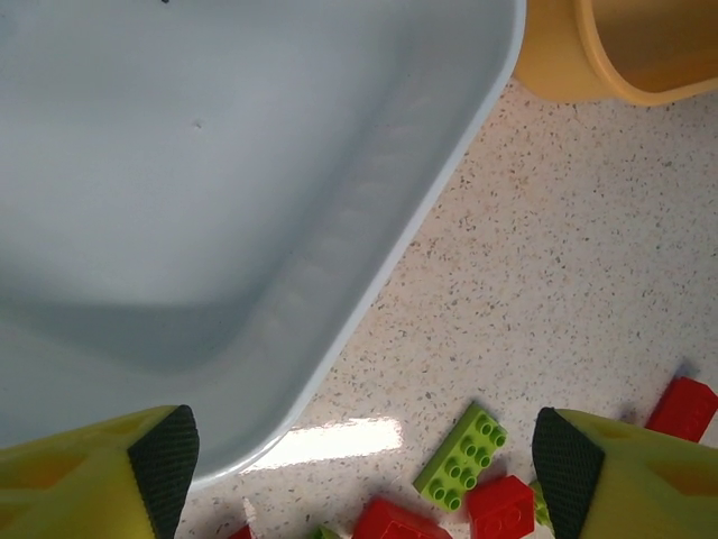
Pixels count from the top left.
Prompt: If air were blown at the red lego near (687, 407) from the photo's middle outward, which way would the red lego near (687, 407) be pushed, left or right?
[A] left
[B] right
Response: [B] right

Prompt: If arms enter from the left and right edges of the photo and the nearer arm always does the grasp, should the left arm take the white tray near (226, 167)?
[A] yes
[B] no
Response: [A] yes

Prompt: Cropping away the half of the image without the red lego near (687, 407), which half would be kept, left or right?
[A] right
[B] left
Response: [A] right

